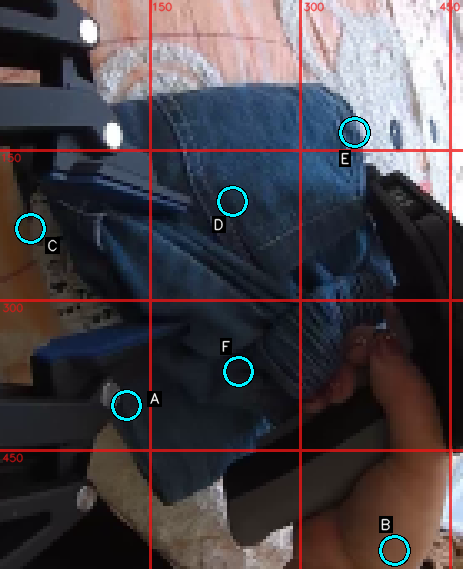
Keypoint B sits eight centimetres from the camera.
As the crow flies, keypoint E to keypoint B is nineteen centimetres.
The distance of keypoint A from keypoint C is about eight centimetres.
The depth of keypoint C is thirteen centimetres.
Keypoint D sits thirteen centimetres from the camera.
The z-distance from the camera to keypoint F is fourteen centimetres.
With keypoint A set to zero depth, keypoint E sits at three centimetres.
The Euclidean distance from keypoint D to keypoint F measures seven centimetres.
